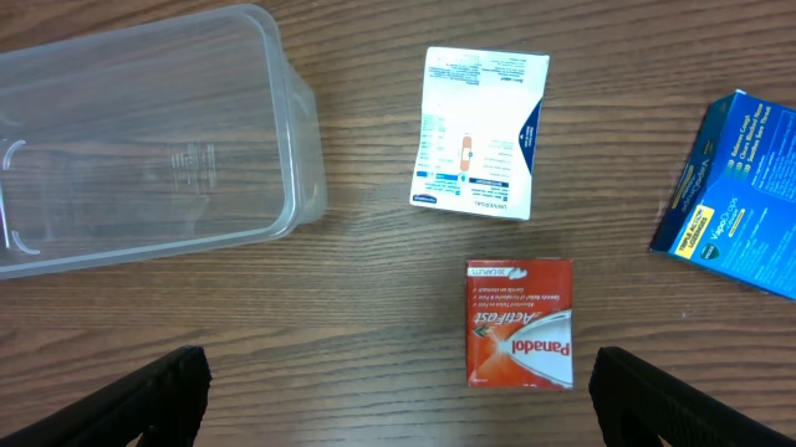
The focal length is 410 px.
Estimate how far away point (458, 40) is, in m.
0.305
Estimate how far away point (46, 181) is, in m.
0.351
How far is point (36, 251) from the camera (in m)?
0.353
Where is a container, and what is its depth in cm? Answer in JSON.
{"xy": [162, 159], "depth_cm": 33.7}
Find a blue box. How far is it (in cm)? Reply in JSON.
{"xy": [728, 225], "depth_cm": 25.3}
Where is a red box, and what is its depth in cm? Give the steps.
Position in the image: (520, 287)
Opposite edges: (519, 260), (519, 385)
Apparent size = 385 - 260 = 125 px
Physical size ≈ 8.4 cm
Depth = focal length · physical size / apparent size = 410 · 8.4 / 125 = 27.6 cm
